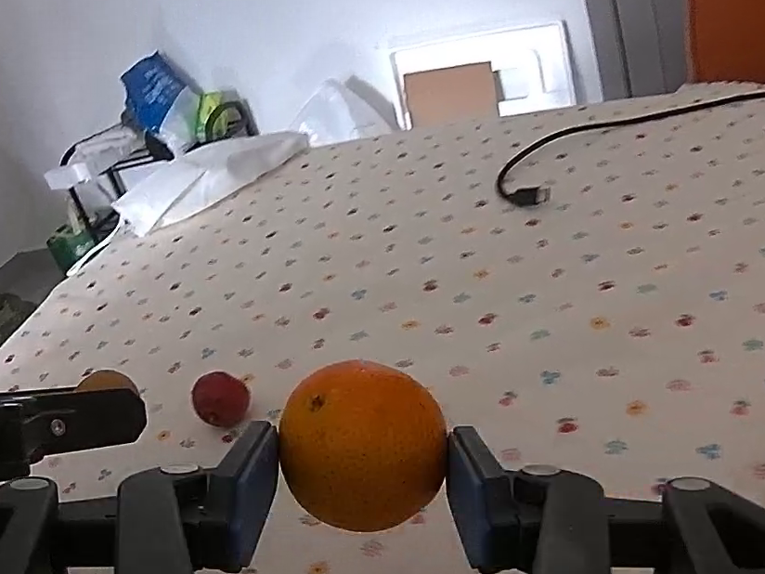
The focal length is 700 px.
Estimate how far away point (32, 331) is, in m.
0.442
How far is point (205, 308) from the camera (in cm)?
39.4
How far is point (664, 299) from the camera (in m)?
0.278
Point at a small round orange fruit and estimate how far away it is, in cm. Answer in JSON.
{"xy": [358, 428], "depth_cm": 12.4}
